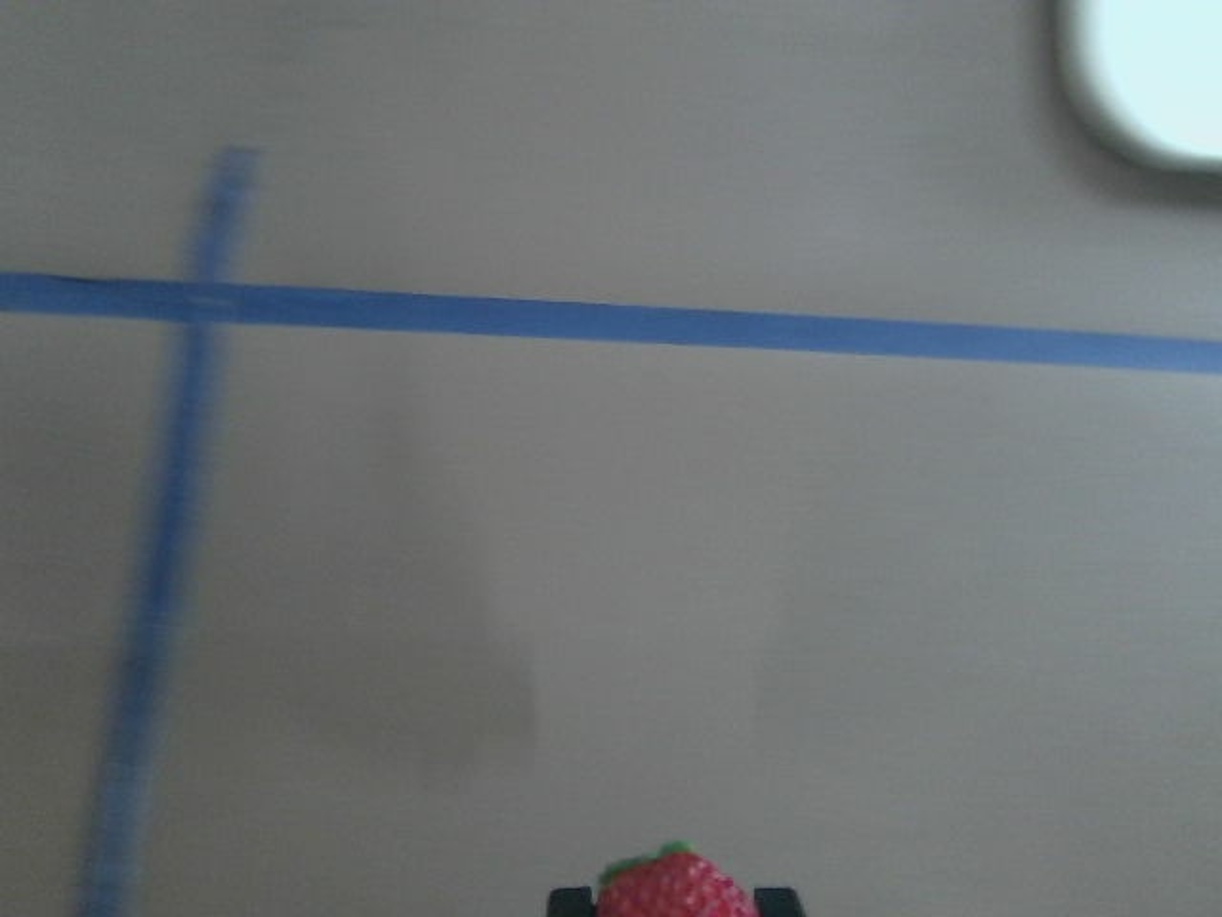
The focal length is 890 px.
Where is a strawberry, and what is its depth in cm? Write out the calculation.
Location: (673, 883)
Endpoints: (600, 879), (732, 879)
Span in pixels = 732 - 600 = 132 px
Physical span ~ 2.2 cm
Depth = focal length * physical span / span in pixels = 890 * 2.2 / 132 = 14.8 cm
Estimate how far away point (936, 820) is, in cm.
22.3
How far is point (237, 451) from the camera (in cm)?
20.9
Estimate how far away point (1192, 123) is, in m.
0.26
